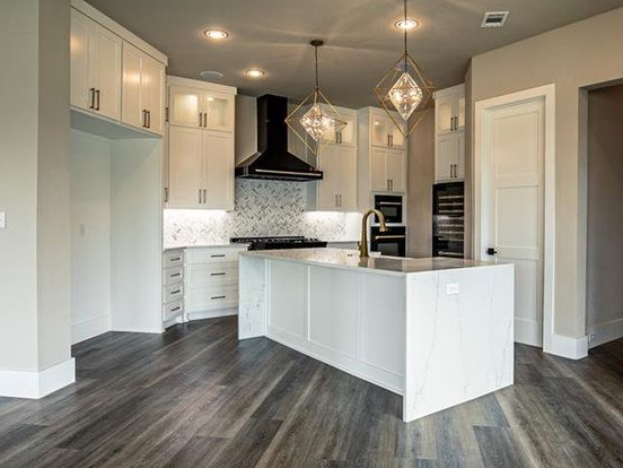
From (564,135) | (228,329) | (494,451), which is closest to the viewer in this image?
(494,451)

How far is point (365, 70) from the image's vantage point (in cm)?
505

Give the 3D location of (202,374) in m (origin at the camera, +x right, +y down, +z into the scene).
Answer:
(-0.82, 1.08, 3.61)

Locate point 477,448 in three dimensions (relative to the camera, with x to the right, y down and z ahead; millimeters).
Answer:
(869, 1107, 2297)

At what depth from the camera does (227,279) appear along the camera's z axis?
225 inches

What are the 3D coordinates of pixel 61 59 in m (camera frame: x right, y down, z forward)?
(-1.76, -1.25, 3.40)

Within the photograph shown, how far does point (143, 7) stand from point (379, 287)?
9.52 ft

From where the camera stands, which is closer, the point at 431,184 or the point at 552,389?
the point at 552,389

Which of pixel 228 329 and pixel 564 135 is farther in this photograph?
pixel 228 329

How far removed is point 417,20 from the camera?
371 cm

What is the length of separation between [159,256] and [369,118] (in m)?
3.58

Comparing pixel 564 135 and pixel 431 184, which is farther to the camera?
pixel 431 184

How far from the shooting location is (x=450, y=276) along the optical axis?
2768 millimetres

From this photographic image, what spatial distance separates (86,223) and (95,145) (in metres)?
0.80

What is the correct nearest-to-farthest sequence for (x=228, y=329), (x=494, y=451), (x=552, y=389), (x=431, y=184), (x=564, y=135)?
1. (x=494, y=451)
2. (x=552, y=389)
3. (x=564, y=135)
4. (x=228, y=329)
5. (x=431, y=184)

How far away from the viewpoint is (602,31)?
3.45 meters

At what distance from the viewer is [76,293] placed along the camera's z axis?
15.5ft

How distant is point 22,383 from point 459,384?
2905 millimetres

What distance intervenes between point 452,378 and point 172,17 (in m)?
3.58

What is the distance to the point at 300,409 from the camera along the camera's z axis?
2.87 meters

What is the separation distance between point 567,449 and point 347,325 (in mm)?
1649

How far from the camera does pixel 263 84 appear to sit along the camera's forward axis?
574 cm

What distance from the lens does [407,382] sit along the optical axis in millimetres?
2620
